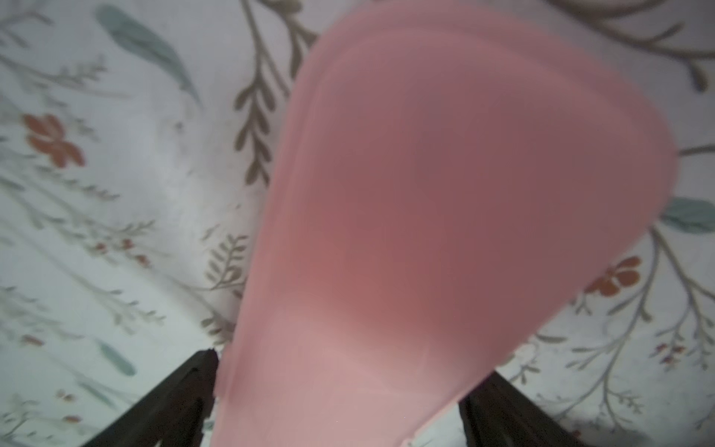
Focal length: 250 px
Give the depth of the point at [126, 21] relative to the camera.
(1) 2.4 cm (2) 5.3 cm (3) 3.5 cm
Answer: (2)
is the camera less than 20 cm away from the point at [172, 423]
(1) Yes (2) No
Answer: (1)
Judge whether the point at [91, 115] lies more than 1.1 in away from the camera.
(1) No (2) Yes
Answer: (2)
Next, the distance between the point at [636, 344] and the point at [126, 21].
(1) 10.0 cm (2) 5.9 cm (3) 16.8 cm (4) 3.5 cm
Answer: (3)
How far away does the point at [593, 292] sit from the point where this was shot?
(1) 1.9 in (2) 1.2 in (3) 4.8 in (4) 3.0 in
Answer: (4)
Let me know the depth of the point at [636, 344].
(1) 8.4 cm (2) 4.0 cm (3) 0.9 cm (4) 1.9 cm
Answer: (1)
